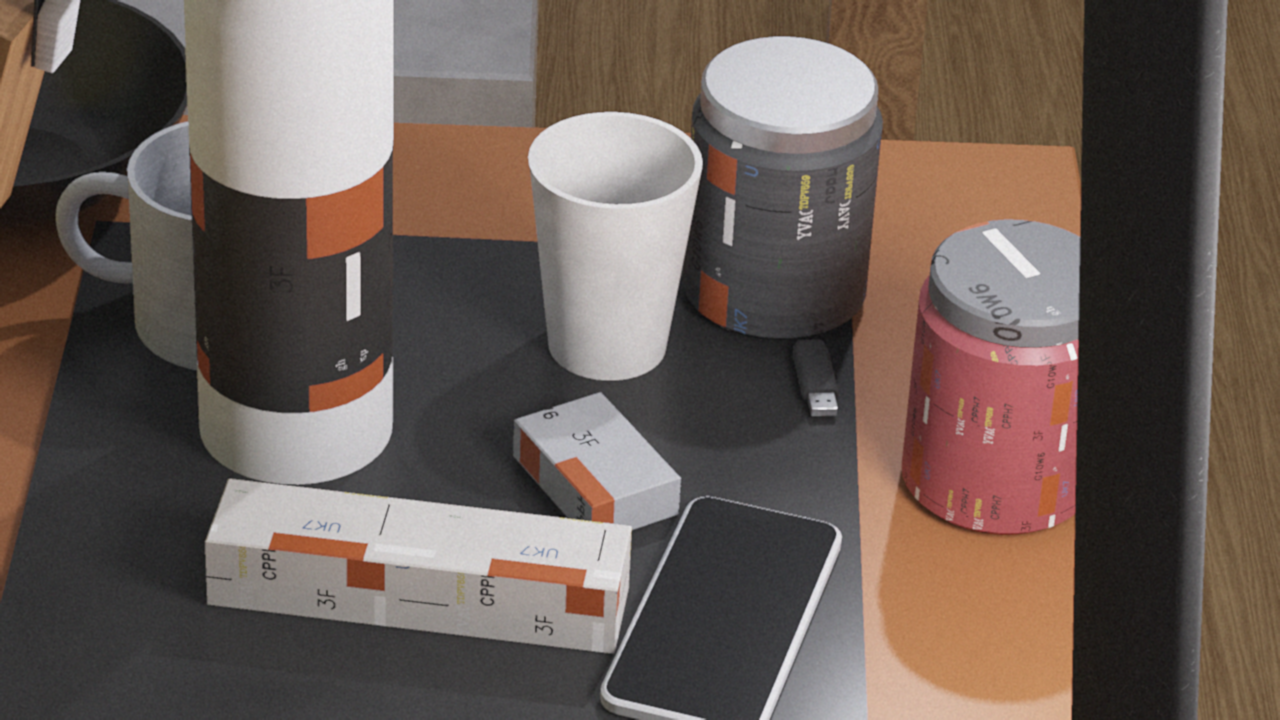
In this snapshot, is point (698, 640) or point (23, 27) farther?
point (698, 640)

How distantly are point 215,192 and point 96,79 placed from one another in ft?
1.066

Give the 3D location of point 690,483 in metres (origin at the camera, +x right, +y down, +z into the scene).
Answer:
(0.023, 0.056, 1.679)

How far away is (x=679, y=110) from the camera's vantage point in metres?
3.623

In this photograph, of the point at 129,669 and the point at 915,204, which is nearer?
the point at 129,669

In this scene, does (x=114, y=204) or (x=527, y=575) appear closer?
(x=527, y=575)

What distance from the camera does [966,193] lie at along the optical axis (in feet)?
6.176

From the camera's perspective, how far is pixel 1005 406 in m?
1.613

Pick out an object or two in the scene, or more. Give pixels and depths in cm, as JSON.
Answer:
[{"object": "phone", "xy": [722, 615], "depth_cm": 159.4}]

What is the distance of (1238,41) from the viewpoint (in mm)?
3770

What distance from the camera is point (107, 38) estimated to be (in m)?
1.888

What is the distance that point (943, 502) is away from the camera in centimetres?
165.6

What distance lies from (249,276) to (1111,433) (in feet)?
1.811

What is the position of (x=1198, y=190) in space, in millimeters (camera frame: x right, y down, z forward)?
(166, -50, 1105)

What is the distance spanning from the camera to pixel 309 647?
1.578 meters

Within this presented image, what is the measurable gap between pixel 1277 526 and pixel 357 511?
168.1 cm

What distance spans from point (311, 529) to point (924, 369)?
0.278 metres

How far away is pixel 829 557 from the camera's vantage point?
1628 millimetres
